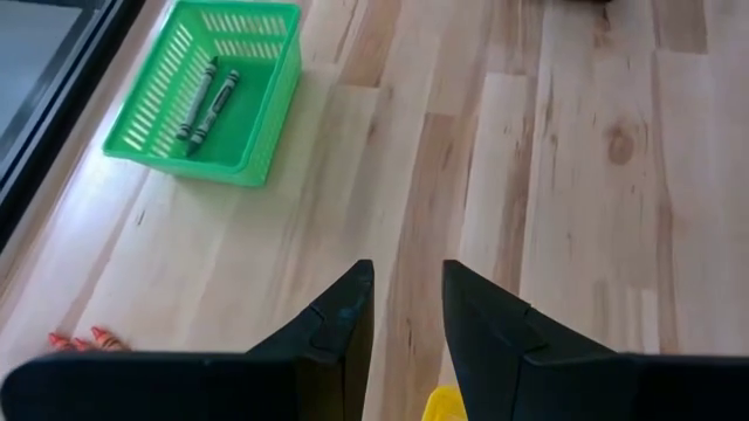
To sit in the horizontal centre of the image, should the green basket at <246, 33> move right or left?
right
Reply with right or left: which side of the green basket at <246, 33> is the orange crayon at <108, 340> on in the image?
left
The blue-grey crayon at <185, 128> remains still. In the picture, must the green basket at <246, 33> travel down or up to get to it?
down
Quick one: down or up in the image to get the gripper lined up with the orange crayon at <108, 340>?
down
As pictured, is the blue-grey crayon at <185, 128> to the right or the left of the gripper fingers?
left
